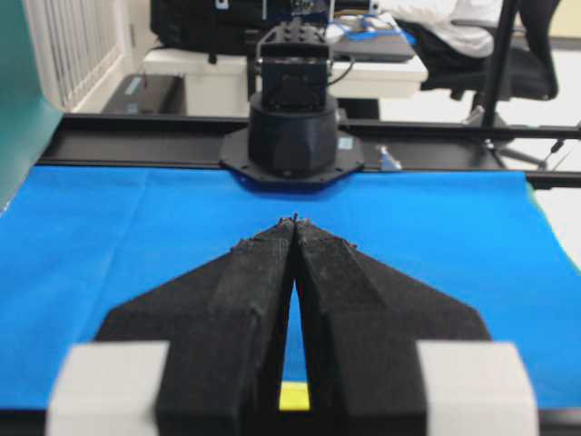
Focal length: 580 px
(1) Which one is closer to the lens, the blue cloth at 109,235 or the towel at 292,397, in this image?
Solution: the towel
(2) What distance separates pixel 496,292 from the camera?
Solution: ~10.3 cm
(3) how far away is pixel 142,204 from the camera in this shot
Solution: ~73.0 cm
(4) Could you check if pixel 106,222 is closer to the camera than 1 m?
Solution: yes
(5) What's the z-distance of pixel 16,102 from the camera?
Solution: ~77.4 cm
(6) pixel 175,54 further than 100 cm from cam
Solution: yes
